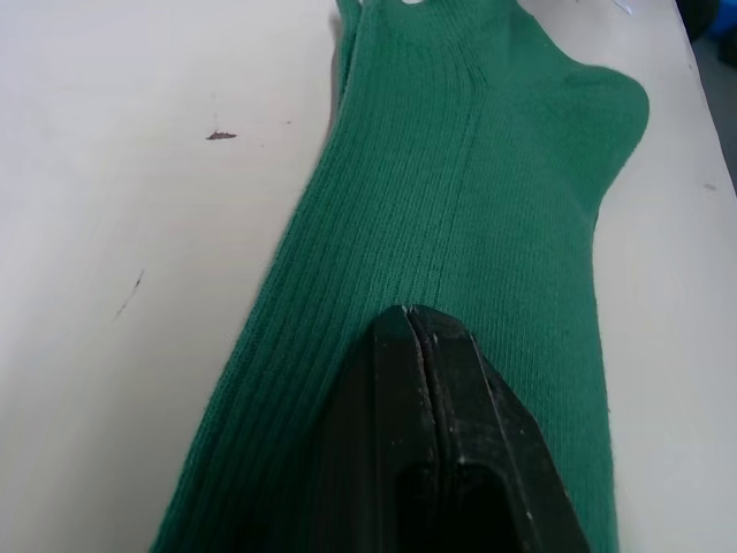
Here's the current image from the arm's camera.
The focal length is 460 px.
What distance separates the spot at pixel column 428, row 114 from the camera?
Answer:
approximately 4.9 inches
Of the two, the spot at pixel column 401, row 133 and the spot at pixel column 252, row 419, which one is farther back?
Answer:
the spot at pixel column 401, row 133
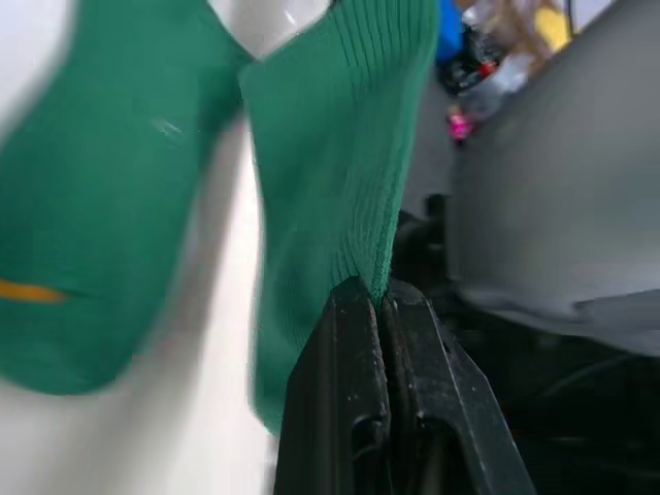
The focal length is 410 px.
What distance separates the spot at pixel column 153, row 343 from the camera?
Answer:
approximately 6.7 inches
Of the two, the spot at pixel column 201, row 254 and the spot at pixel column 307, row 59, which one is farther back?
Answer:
the spot at pixel column 201, row 254
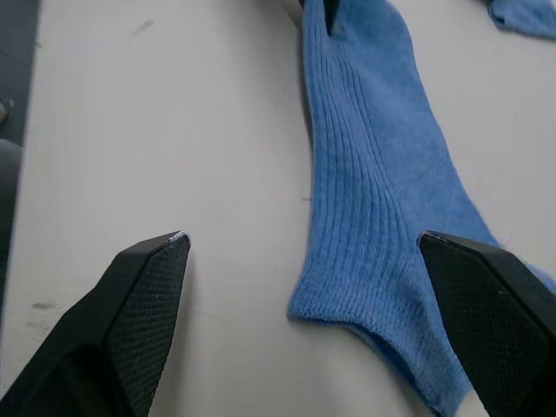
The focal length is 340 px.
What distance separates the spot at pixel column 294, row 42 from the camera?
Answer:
approximately 7.0 inches
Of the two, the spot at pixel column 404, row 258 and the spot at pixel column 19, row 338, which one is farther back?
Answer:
the spot at pixel column 404, row 258
